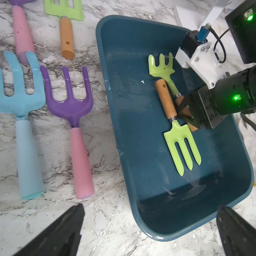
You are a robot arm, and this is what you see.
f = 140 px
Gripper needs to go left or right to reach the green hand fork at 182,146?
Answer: right
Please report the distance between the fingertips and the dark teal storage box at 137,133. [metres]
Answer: 0.194 metres
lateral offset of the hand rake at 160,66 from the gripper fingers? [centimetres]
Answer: right by 2.6 centimetres
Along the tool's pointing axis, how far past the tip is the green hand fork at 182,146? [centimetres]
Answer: 19.8 centimetres
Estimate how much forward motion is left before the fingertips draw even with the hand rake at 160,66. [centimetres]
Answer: 29.8 centimetres
